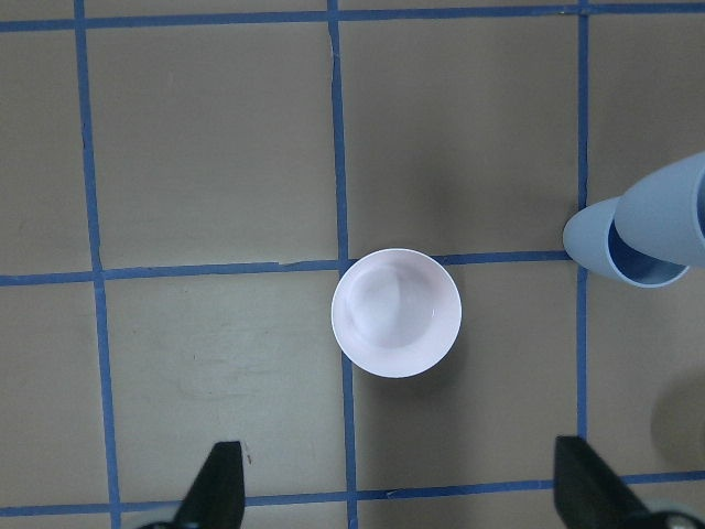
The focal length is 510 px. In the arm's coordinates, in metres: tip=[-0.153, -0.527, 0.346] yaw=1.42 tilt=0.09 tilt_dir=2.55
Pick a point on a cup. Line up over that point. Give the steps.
Cup: pixel (593, 243)
Going straight down, the gripper lands at: (357, 314)
Gap right in the image ≈ 0.200 m
Gap up in the image ≈ 0.065 m
Image right, in the arm's axes = (cos(yaw), sin(yaw)) = (cos(1.42), sin(1.42)) = (0.150, 0.989)
Image up, in the arm's axes = (-sin(yaw), cos(yaw)) = (-0.989, 0.150)
Move = gap right × image right + gap up × image up = 0.200 × (0.150, 0.989) + 0.065 × (-0.989, 0.150) = (-0.034, 0.208) m
New position = tip + move = (-0.153, -0.527) + (-0.034, 0.208) = (-0.187, -0.319) m
Distance to move = √((-0.034)² + 0.208²) = 0.211 m
Lined up to begin with (within 0.02 m)? 0.211 ≥ 0.02, so no
